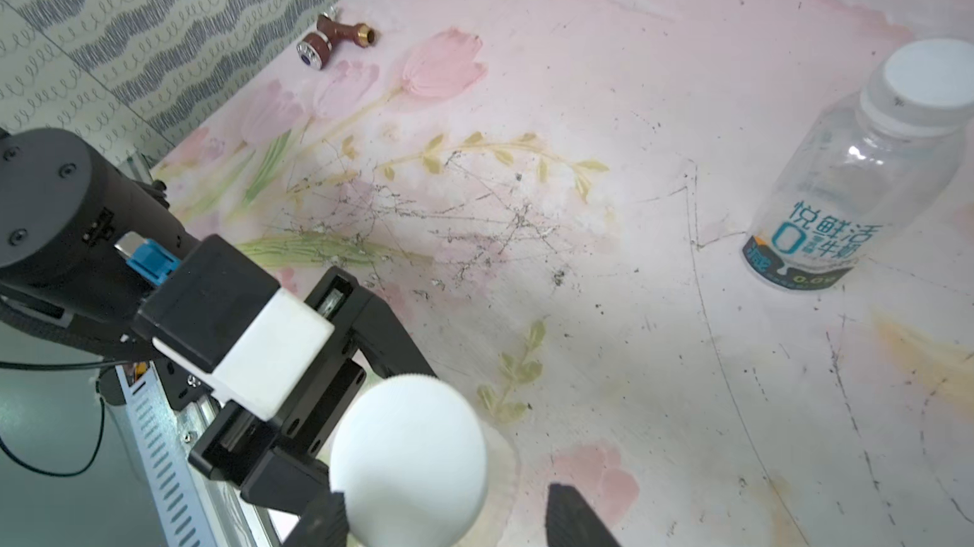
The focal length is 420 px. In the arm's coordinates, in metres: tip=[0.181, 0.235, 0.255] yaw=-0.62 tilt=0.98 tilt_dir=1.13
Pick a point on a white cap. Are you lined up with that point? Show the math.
White cap: pixel (409, 466)
Spot straight below the gripper: (445, 510)
Error right in the picture: about -0.007 m
Error up in the picture: about 0.008 m
Picture right, in the arm's axes = (cos(yaw), sin(yaw)) = (cos(-0.62), sin(-0.62)) = (0.814, -0.581)
Picture up, in the arm's axes = (-sin(yaw), cos(yaw)) = (0.581, 0.814)
Move = error right * picture right + error up * picture up = -0.007 * (0.814, -0.581) + 0.008 * (0.581, 0.814) = (-0.001, 0.011) m
Target = tip + move = (0.181, 0.235) + (-0.001, 0.011) = (0.180, 0.246) m
Distance to move = sqrt((-0.001)^2 + 0.011^2) = 0.011 m
Lined up (within 0.02 m)? 0.011 < 0.02, so yes
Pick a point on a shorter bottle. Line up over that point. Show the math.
Shorter bottle: pixel (853, 176)
Spot straight below the gripper: (445, 510)
Error right in the picture: about 0.187 m
Error up in the picture: about 0.146 m
Picture right, in the arm's axes = (cos(yaw), sin(yaw)) = (cos(-0.62), sin(-0.62)) = (0.814, -0.581)
Picture up, in the arm's axes = (-sin(yaw), cos(yaw)) = (0.581, 0.814)
Move = error right * picture right + error up * picture up = 0.187 * (0.814, -0.581) + 0.146 * (0.581, 0.814) = (0.237, 0.010) m
Target = tip + move = (0.181, 0.235) + (0.237, 0.010) = (0.418, 0.245) m
Distance to move = sqrt(0.237^2 + 0.010^2) = 0.237 m
Lined up before the move (within 0.02 m)? 0.237 >= 0.02, so no
